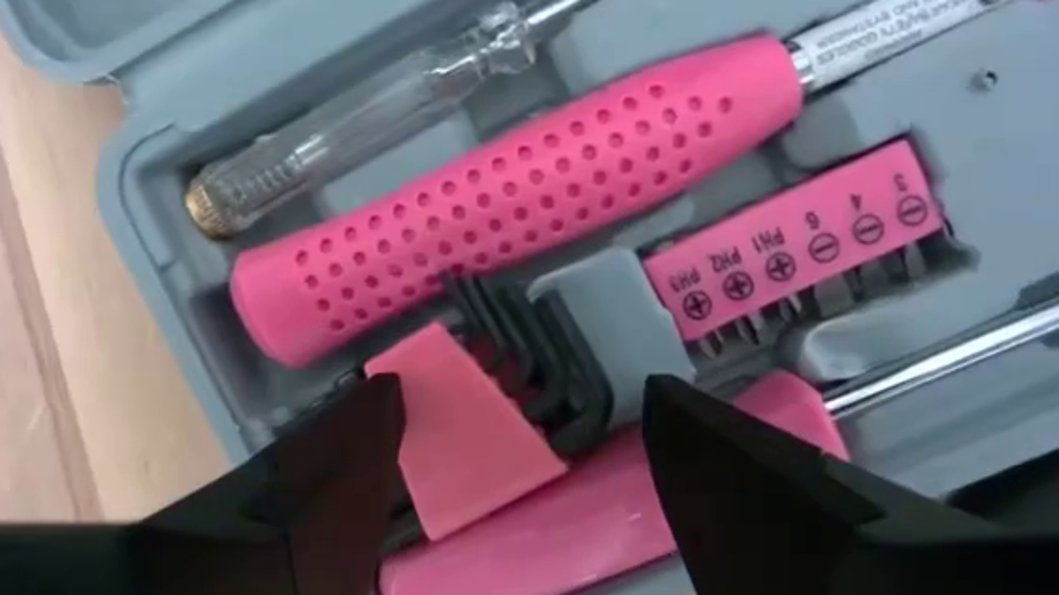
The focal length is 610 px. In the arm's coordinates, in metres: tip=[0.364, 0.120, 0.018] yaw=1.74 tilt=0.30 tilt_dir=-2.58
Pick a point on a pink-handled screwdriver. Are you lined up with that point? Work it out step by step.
Pink-handled screwdriver: pixel (558, 537)
Going straight down, the gripper lands at: (521, 396)
Gap right in the picture ≈ 0.007 m
Gap up in the picture ≈ -0.025 m
Picture right, in the arm's axes = (cos(yaw), sin(yaw)) = (cos(1.74), sin(1.74)) = (-0.168, 0.986)
Picture up, in the arm's axes = (-sin(yaw), cos(yaw)) = (-0.986, -0.168)
Move = gap right × picture right + gap up × picture up = 0.007 × (-0.168, 0.986) + (-0.025) × (-0.986, -0.168) = (0.023, 0.011) m
Target = tip + move = (0.364, 0.120) + (0.023, 0.011) = (0.387, 0.131) m
Distance to move = √(0.023² + 0.011²) = 0.025 m
Lined up (within 0.02 m)? 0.025 ≥ 0.02, so no
